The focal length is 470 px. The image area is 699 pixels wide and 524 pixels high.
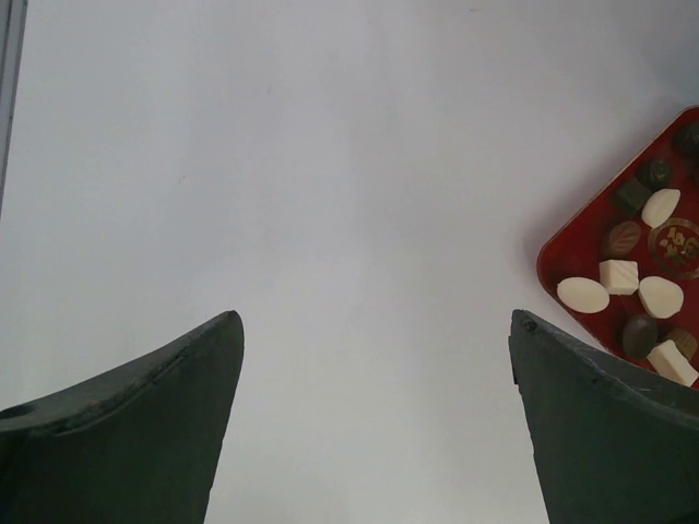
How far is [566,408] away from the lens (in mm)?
101

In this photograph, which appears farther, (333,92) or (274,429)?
(333,92)

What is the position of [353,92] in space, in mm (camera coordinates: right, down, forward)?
(4, -156, 433)

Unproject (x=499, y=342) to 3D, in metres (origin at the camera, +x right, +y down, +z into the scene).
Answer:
(0.120, 0.064, 0.367)

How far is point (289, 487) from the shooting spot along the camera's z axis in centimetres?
34.9

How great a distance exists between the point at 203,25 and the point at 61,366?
0.332m

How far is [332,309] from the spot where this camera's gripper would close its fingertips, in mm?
234

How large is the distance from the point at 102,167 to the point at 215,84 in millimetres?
126

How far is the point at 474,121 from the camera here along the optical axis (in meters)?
0.419

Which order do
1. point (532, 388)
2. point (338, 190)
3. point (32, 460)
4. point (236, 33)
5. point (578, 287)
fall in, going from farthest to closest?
point (236, 33) → point (338, 190) → point (578, 287) → point (532, 388) → point (32, 460)

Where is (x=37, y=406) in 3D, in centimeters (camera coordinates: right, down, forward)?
(-5.1, 2.4, 8.0)

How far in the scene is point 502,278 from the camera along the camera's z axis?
1.246 ft

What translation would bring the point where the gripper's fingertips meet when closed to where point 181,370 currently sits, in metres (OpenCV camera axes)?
(-0.045, 0.005, -0.045)

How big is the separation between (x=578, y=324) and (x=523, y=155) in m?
0.154

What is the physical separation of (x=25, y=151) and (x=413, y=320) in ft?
1.234

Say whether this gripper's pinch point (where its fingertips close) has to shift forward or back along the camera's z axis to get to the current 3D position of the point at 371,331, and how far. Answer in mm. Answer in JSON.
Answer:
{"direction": "forward", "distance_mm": 226}

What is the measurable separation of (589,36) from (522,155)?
14.8cm

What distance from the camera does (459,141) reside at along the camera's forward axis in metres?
0.414

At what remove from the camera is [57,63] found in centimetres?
45.9

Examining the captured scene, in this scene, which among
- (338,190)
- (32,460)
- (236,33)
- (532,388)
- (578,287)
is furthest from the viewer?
(236,33)

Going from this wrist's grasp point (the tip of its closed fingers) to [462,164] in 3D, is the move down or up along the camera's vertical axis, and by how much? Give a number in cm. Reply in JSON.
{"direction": "up", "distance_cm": 10.5}

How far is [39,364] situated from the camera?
0.385 m

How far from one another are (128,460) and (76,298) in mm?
364

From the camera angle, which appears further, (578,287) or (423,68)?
(423,68)

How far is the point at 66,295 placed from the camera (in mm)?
398

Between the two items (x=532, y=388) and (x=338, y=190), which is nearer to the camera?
(x=532, y=388)

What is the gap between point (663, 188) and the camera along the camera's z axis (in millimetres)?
386
